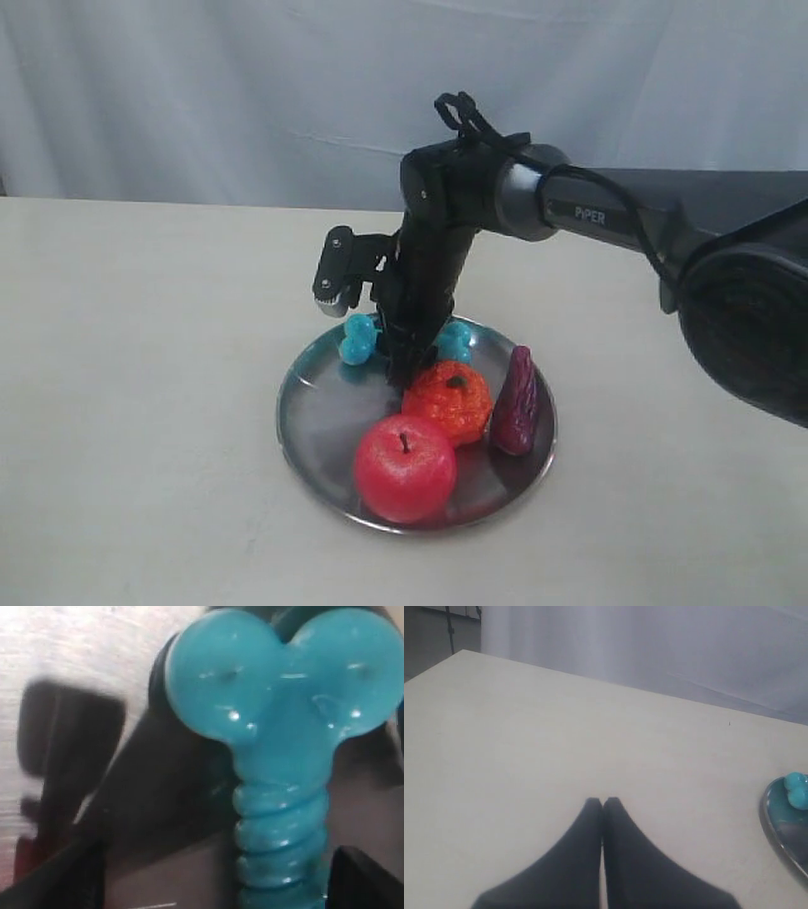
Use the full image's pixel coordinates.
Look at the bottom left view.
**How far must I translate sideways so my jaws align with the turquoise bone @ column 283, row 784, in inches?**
0.7 in to the right to line up with the turquoise bone @ column 283, row 784.

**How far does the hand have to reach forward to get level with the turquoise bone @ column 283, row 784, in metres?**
Approximately 0.011 m.

